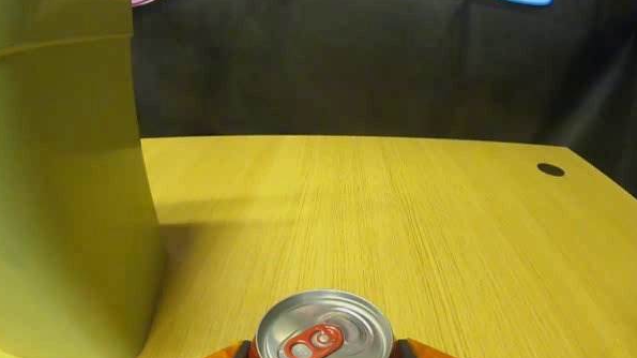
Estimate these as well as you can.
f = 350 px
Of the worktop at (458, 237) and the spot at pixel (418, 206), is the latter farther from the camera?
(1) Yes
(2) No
(1)
